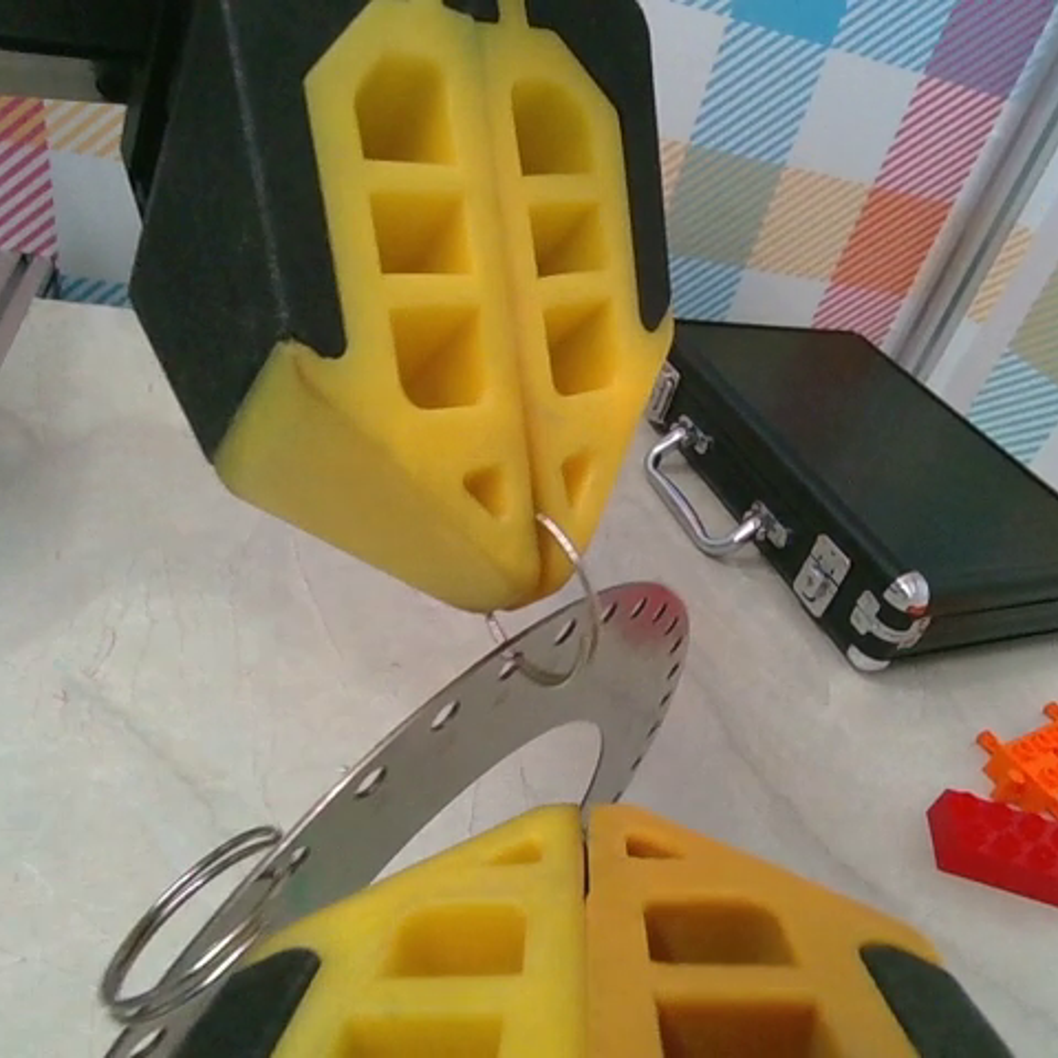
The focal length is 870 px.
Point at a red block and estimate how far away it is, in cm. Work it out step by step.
Location: (1001, 847)
Endpoints: (1000, 886), (1024, 811)
Apparent size = √((1024 - 1000)² + (886 - 811)²) = 79 px
Physical size ≈ 3.6 cm
Depth = focal length · physical size / apparent size = 870 · 3.6 / 79 = 39.6 cm
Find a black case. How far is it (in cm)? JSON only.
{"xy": [922, 538], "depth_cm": 46.9}
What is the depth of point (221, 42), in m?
0.08
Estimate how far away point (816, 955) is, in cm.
6.2
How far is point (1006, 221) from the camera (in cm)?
74.4
